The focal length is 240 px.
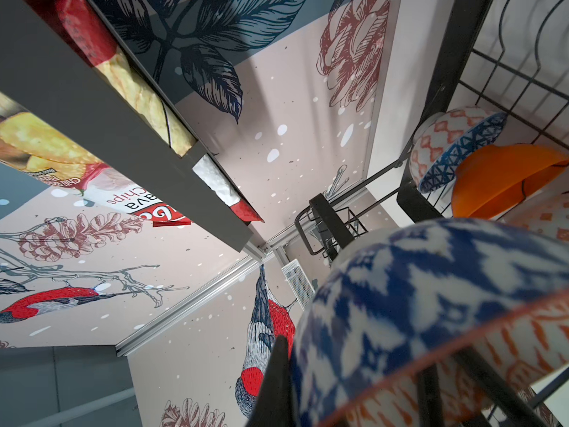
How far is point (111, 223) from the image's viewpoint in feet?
1.461

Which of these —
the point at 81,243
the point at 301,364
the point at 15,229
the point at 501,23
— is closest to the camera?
the point at 301,364

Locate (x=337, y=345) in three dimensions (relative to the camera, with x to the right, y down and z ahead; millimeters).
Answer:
(13, 29, 56)

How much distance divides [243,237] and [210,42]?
0.790 feet

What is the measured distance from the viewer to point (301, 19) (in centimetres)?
33.2

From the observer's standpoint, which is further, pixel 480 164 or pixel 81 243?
pixel 81 243

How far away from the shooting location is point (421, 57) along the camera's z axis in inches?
13.22

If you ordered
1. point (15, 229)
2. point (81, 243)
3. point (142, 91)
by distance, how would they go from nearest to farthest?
1. point (142, 91)
2. point (15, 229)
3. point (81, 243)

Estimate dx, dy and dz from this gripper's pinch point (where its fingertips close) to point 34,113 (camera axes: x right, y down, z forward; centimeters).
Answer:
(-12.9, -9.6, 3.1)

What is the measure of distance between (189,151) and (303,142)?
1.186 ft

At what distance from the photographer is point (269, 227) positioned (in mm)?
756

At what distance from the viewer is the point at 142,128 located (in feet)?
0.556

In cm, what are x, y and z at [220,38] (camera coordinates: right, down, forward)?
(-8.0, -20.8, 30.7)

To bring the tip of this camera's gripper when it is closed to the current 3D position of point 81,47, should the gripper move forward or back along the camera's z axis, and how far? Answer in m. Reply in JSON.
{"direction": "forward", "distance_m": 0.034}

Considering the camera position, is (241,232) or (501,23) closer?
(501,23)

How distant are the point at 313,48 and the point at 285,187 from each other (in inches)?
12.59

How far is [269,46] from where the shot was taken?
341 millimetres

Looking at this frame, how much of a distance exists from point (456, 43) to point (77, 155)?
1.201 ft

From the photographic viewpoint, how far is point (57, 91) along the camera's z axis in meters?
0.128

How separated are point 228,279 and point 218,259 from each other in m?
0.112

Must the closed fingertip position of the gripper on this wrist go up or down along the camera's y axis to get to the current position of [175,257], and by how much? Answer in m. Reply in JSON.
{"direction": "down", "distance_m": 0.052}

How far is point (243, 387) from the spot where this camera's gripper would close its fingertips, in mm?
757

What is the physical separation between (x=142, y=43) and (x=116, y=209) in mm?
178

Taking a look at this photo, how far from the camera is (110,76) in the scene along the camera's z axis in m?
0.143

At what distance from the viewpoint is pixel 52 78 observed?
0.410 feet

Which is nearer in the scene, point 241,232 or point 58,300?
point 241,232

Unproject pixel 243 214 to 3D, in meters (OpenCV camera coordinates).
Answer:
(-0.053, 0.001, 0.317)
